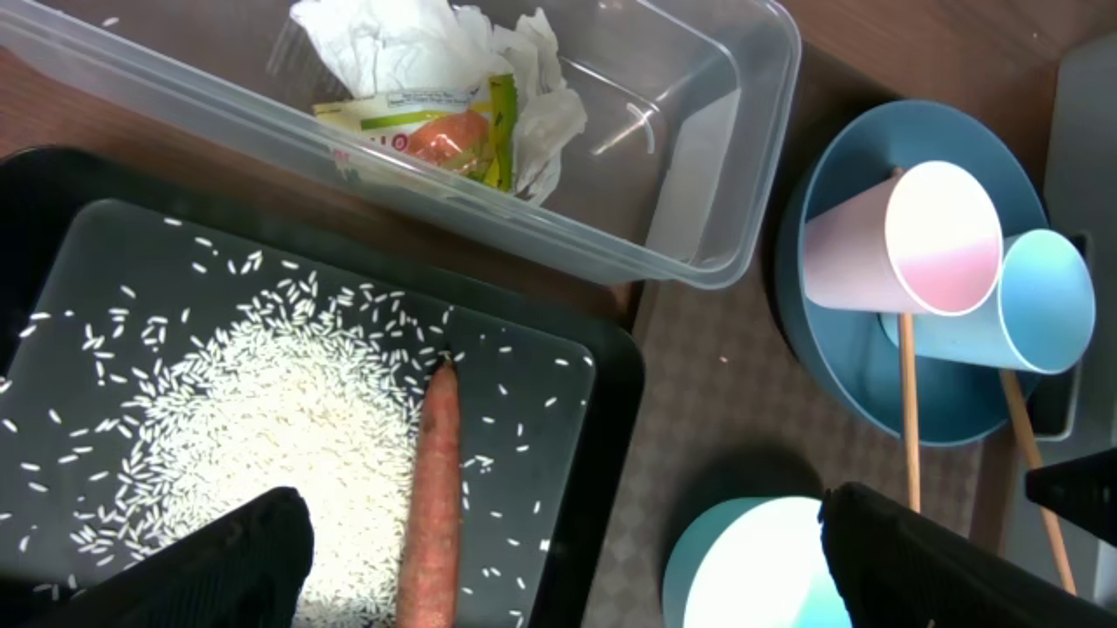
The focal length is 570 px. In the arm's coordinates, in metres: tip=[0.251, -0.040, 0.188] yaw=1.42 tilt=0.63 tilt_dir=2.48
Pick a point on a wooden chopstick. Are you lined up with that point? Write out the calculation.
Wooden chopstick: pixel (1018, 410)
Spot straight below the gripper: (432, 417)
Error right in the picture ≈ 0.330 m
Error up in the picture ≈ 0.000 m
Picture right, in the arm's axes = (cos(yaw), sin(yaw)) = (cos(1.42), sin(1.42)) = (0.150, 0.989)
Picture up, in the arm's axes = (-sin(yaw), cos(yaw)) = (-0.989, 0.150)
Move = error right · picture right + error up · picture up = 0.330 · (0.150, 0.989) + 0.000 · (-0.989, 0.150) = (0.050, 0.326) m
Target = tip + move = (0.251, -0.040) + (0.050, 0.326) = (0.301, 0.286) m
Distance to move = √(0.050² + 0.326²) = 0.330 m
Lined up (within 0.02 m)? 0.330 ≥ 0.02, so no
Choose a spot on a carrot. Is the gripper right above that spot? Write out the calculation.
Carrot: pixel (428, 573)
Spot straight below the gripper: (432, 417)
Error right in the picture ≈ -0.002 m
Error up in the picture ≈ -0.068 m
Picture right, in the arm's axes = (cos(yaw), sin(yaw)) = (cos(1.42), sin(1.42)) = (0.150, 0.989)
Picture up, in the arm's axes = (-sin(yaw), cos(yaw)) = (-0.989, 0.150)
Move = error right · picture right + error up · picture up = -0.002 · (0.150, 0.989) + (-0.068) · (-0.989, 0.150) = (0.067, -0.012) m
Target = tip + move = (0.251, -0.040) + (0.067, -0.012) = (0.318, -0.052) m
Distance to move = √(0.067² + (-0.012)²) = 0.068 m
Lined up (within 0.02 m)? 0.068 ≥ 0.02, so no
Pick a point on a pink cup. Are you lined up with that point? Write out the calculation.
Pink cup: pixel (913, 224)
Spot straight below the gripper: (432, 417)
Error right in the picture ≈ 0.242 m
Error up in the picture ≈ 0.100 m
Picture right, in the arm's axes = (cos(yaw), sin(yaw)) = (cos(1.42), sin(1.42)) = (0.150, 0.989)
Picture up, in the arm's axes = (-sin(yaw), cos(yaw)) = (-0.989, 0.150)
Move = error right · picture right + error up · picture up = 0.242 · (0.150, 0.989) + 0.100 · (-0.989, 0.150) = (-0.063, 0.254) m
Target = tip + move = (0.251, -0.040) + (-0.063, 0.254) = (0.188, 0.214) m
Distance to move = √((-0.063)² + 0.254²) = 0.262 m
Lined up (within 0.02 m)? 0.262 ≥ 0.02, so no
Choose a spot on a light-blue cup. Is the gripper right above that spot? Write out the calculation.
Light-blue cup: pixel (1025, 332)
Spot straight below the gripper: (432, 417)
Error right in the picture ≈ 0.318 m
Error up in the picture ≈ 0.044 m
Picture right, in the arm's axes = (cos(yaw), sin(yaw)) = (cos(1.42), sin(1.42)) = (0.150, 0.989)
Picture up, in the arm's axes = (-sin(yaw), cos(yaw)) = (-0.989, 0.150)
Move = error right · picture right + error up · picture up = 0.318 · (0.150, 0.989) + 0.044 · (-0.989, 0.150) = (0.004, 0.321) m
Target = tip + move = (0.251, -0.040) + (0.004, 0.321) = (0.255, 0.281) m
Distance to move = √(0.004² + 0.321²) = 0.321 m
Lined up (within 0.02 m)? 0.321 ≥ 0.02, so no
